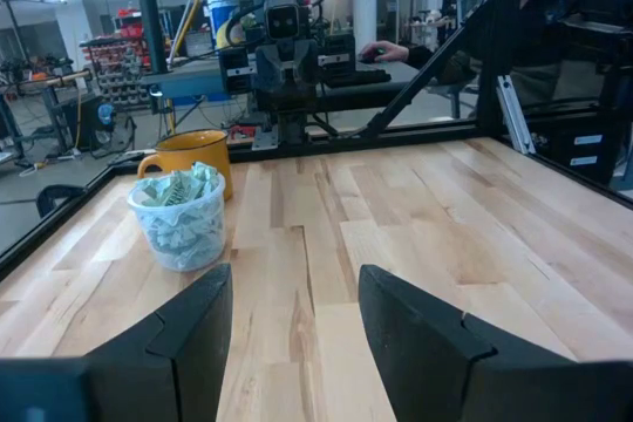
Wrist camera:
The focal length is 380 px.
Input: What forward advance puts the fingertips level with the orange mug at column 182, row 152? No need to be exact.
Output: Looking down the gripper's axis, the fingertips are behind the orange mug at column 182, row 152 by 17 inches.
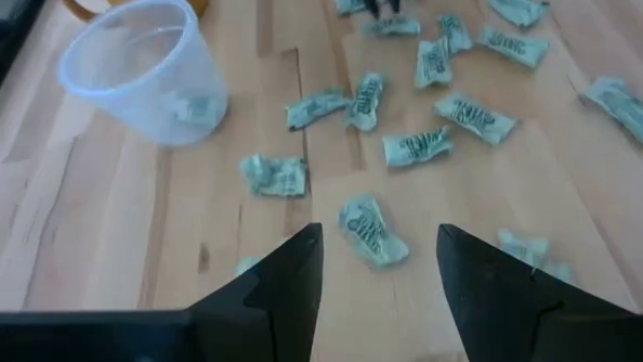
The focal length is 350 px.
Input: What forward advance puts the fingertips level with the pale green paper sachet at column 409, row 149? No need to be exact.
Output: Looking down the gripper's axis, the fingertips are behind the pale green paper sachet at column 409, row 149 by 6 inches.
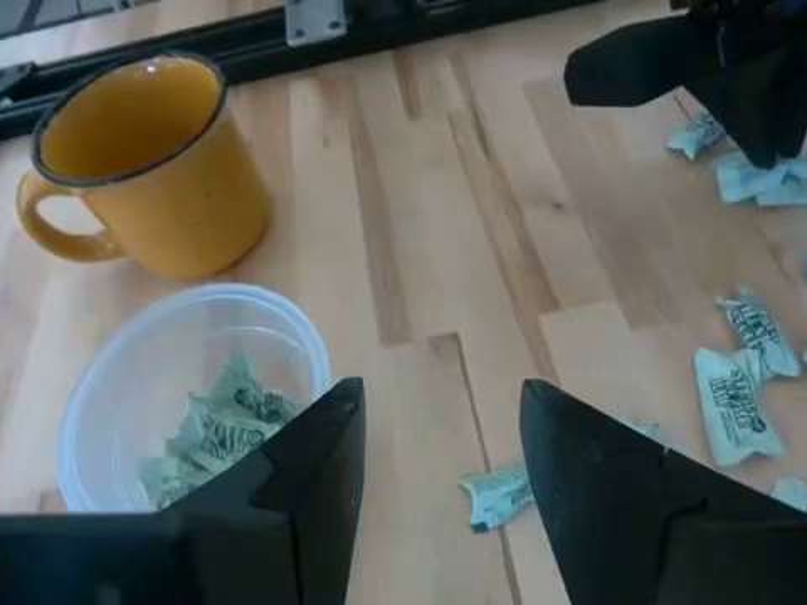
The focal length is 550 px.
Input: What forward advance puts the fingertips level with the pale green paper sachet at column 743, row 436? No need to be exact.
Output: Looking down the gripper's axis, the fingertips are behind the pale green paper sachet at column 743, row 436 by 4 inches.
